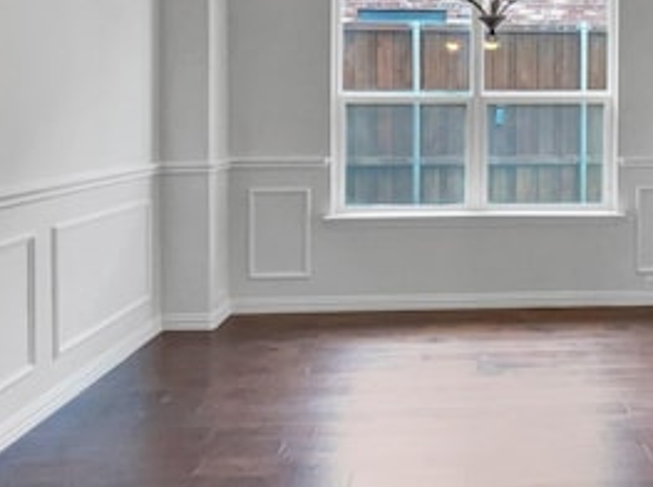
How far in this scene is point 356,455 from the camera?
3.16 meters

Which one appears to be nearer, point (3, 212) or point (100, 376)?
point (3, 212)

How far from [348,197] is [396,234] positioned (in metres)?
0.39

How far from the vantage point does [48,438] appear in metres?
3.54

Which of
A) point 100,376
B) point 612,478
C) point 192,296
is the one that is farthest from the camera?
point 192,296

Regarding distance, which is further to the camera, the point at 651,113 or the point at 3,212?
the point at 651,113

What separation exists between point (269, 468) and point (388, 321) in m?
1.95

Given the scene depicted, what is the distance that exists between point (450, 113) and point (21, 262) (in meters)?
2.61

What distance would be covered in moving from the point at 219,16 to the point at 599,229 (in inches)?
103

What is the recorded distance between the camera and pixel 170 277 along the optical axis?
5013 mm

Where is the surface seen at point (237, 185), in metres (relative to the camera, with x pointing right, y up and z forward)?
(-0.51, 0.37, 5.19)

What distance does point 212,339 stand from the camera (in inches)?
190

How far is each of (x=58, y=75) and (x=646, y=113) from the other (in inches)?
128

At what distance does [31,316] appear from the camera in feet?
12.0

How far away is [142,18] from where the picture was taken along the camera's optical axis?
4497mm

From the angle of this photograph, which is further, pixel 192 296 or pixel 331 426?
pixel 192 296

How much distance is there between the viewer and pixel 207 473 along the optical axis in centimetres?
311

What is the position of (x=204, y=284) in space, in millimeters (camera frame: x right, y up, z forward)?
(-649, -207, 4983)

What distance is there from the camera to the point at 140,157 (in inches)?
182

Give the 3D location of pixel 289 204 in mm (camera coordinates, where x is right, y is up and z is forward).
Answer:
(-202, 247, 5167)

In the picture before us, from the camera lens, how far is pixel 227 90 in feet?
16.7

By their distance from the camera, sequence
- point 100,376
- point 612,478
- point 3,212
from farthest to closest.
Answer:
point 100,376
point 3,212
point 612,478

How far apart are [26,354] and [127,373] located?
72 centimetres
